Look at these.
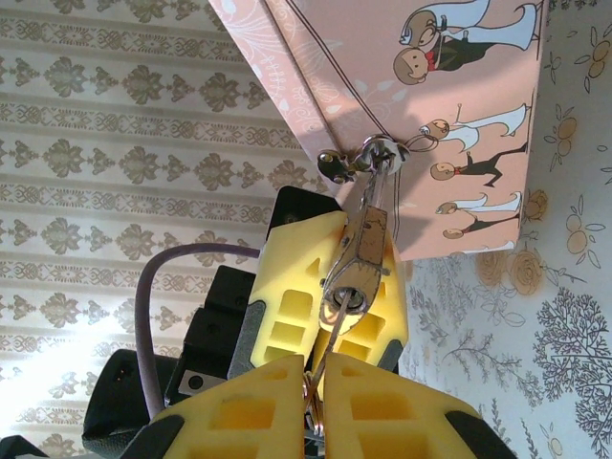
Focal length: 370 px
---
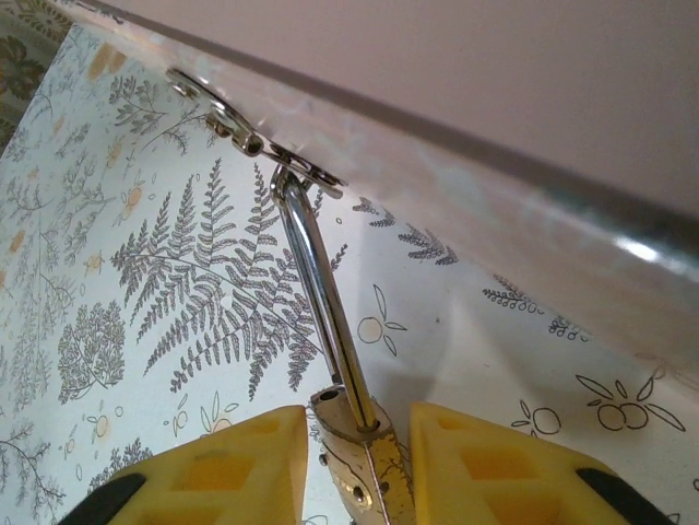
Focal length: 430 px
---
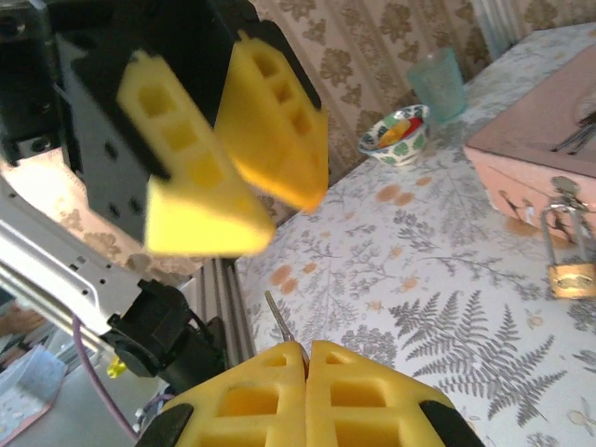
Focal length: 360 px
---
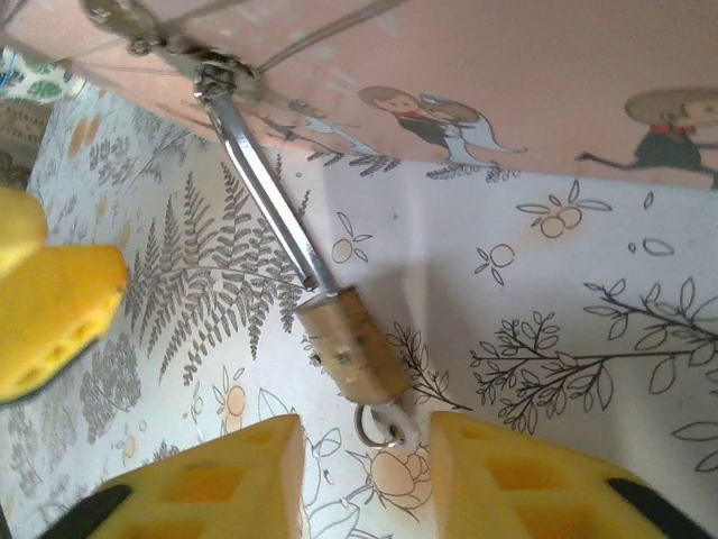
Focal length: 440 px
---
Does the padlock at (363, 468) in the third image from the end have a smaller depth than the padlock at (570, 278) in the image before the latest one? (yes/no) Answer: yes
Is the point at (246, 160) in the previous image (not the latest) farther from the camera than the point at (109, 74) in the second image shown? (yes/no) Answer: no
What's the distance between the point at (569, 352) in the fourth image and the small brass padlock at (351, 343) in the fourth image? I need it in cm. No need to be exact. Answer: 5
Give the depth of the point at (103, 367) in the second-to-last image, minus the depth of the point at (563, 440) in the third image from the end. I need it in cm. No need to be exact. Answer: 56
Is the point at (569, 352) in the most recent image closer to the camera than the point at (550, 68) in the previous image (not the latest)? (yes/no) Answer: yes
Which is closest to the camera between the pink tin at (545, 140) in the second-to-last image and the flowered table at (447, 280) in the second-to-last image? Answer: pink tin
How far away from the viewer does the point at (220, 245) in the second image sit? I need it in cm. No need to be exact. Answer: 18
